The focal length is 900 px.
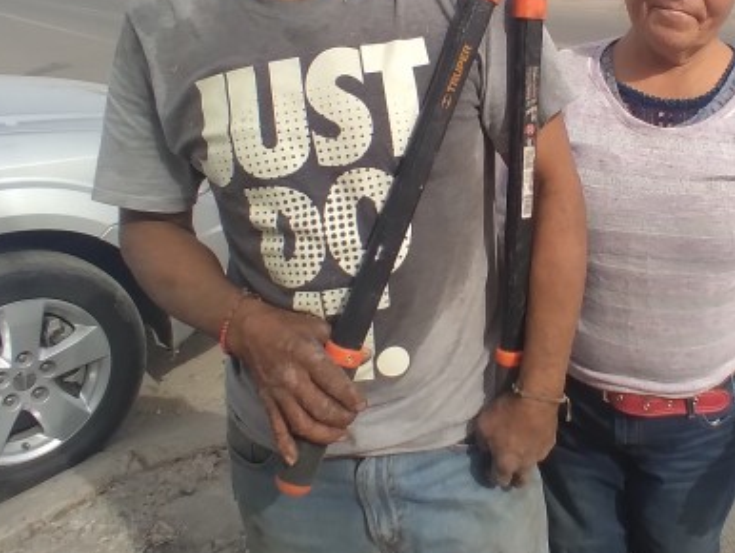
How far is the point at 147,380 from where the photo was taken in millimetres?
3765

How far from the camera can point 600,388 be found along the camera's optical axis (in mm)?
1628

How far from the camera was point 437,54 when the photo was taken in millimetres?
1257

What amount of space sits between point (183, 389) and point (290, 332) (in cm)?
247

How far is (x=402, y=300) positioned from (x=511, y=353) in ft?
0.60

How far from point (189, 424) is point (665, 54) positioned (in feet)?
7.56

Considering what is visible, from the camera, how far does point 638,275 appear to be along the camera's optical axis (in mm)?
1521

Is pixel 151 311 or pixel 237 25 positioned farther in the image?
pixel 151 311

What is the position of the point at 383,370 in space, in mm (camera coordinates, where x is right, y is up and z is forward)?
(28, -137, 1365)

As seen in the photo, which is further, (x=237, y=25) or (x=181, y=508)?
(x=181, y=508)

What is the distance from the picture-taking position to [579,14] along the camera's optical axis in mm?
16569

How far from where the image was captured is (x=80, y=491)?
2.88 meters

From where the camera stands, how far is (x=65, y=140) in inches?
123

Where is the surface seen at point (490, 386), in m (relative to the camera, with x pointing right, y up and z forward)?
(0.20, -0.17, 1.44)

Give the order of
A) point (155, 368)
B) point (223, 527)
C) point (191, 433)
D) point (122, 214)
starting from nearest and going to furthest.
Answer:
point (122, 214), point (223, 527), point (191, 433), point (155, 368)

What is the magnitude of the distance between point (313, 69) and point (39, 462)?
2.21m

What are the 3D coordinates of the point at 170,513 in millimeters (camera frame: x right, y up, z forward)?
(-540, -661, 2776)

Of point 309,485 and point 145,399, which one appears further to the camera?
point 145,399

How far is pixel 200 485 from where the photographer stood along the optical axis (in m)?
2.88

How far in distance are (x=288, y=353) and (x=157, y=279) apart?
0.33 metres

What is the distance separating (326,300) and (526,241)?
303mm

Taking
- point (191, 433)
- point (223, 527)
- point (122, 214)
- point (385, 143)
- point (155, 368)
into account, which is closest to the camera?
point (385, 143)

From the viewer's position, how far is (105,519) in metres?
2.79
